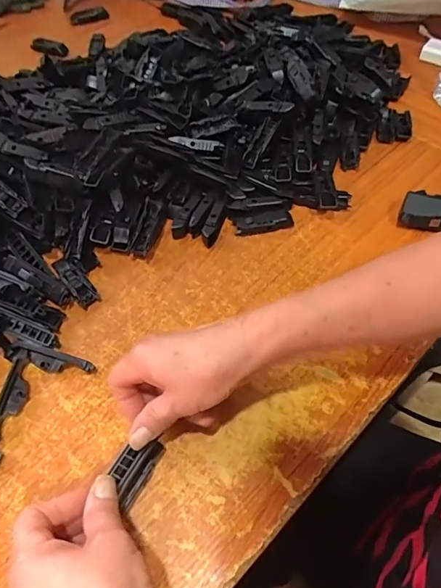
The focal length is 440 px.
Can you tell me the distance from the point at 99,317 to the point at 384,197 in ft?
1.161

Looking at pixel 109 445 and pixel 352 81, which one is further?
pixel 352 81

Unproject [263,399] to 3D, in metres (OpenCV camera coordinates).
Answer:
(0.038, 0.094, 0.384)

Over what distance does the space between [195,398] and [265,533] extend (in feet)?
0.395

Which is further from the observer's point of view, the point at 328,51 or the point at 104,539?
the point at 328,51

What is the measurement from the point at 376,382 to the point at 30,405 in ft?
1.013

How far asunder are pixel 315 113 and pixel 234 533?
484 mm

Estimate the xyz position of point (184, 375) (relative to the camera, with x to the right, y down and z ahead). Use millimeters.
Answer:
(-25, 57, 303)

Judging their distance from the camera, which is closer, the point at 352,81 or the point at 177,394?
the point at 177,394

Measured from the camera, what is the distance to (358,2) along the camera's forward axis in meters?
0.715

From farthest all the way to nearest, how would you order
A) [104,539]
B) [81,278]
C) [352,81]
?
[352,81], [81,278], [104,539]

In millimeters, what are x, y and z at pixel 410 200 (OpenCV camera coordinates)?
(204, -100, 469)

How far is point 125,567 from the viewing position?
0.811ft

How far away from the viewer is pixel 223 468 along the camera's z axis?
0.353 meters

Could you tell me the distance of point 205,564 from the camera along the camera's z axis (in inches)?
12.39

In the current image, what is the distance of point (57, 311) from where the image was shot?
1.400ft

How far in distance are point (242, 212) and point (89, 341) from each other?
216 millimetres

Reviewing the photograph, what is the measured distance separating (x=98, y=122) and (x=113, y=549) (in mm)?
424

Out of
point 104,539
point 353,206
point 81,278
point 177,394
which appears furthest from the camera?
point 353,206

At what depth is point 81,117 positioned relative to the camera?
1.617 ft

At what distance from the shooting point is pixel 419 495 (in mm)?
388

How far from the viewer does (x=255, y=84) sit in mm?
547

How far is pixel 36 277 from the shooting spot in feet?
1.411
